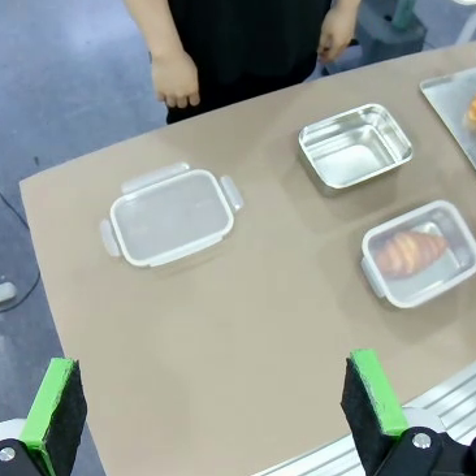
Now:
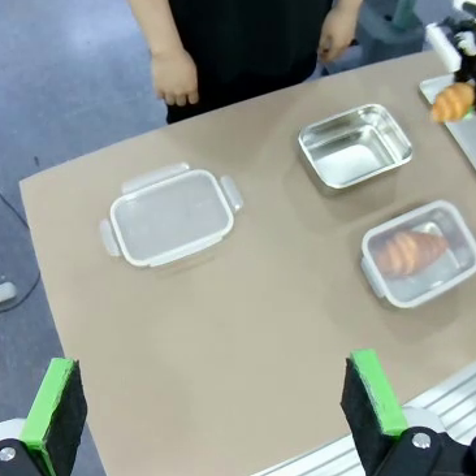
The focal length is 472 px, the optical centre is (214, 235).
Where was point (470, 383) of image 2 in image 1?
[470, 382]
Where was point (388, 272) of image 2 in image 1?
[388, 272]
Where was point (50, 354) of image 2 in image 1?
[49, 354]
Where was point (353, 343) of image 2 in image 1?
[352, 343]
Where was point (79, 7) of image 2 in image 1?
[80, 7]
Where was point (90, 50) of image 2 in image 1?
[90, 50]
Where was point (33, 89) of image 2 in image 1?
[33, 89]
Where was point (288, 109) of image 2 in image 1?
[288, 109]
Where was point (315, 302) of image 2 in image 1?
[315, 302]
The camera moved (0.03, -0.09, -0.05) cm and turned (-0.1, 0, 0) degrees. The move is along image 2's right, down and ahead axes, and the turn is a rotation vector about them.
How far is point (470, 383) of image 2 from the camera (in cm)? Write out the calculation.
Same point in image 1: (470, 382)
Lens distortion: too large to triangulate
Estimated depth ≈ 79.0 cm
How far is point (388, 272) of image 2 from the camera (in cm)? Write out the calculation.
Same point in image 1: (388, 272)
Lens distortion: too large to triangulate
Estimated depth ≈ 72.5 cm
